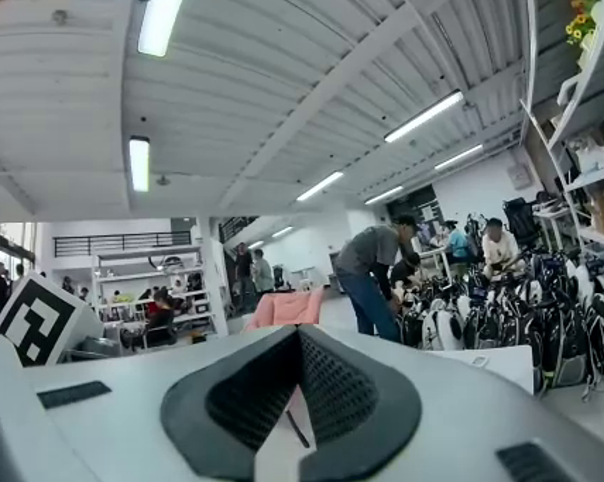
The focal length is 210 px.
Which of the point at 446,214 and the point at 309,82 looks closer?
the point at 309,82

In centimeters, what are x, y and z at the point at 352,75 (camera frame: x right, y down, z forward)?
(51.5, -165.3, 173.6)

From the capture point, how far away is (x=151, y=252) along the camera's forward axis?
10.859 ft

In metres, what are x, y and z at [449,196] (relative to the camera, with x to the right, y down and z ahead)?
(3.915, -1.109, 4.901)

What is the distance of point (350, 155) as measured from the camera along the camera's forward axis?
3.949 m

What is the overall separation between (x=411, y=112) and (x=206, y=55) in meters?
3.002

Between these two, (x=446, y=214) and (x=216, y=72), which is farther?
(x=446, y=214)

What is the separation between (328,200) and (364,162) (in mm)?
1528

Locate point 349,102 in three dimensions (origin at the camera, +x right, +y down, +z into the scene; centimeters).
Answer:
(62.7, -179.8, 238.9)

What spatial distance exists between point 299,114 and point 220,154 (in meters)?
1.371

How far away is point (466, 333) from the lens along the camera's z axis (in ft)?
4.293

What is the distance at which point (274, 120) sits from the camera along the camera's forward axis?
97.45 inches

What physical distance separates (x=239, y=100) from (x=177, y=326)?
412.9 centimetres

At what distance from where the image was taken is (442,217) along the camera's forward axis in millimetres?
4969

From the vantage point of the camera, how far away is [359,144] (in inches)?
139.71

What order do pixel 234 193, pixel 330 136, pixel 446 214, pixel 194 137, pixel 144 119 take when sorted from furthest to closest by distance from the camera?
pixel 446 214, pixel 234 193, pixel 330 136, pixel 194 137, pixel 144 119

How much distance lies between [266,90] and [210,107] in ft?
2.117

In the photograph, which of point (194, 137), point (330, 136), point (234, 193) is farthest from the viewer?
point (234, 193)

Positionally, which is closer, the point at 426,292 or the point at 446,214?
the point at 426,292

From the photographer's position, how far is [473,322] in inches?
49.81

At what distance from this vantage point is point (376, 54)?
4.902ft

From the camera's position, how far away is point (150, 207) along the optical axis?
12.257 feet

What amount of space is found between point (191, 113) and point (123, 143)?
3.037ft
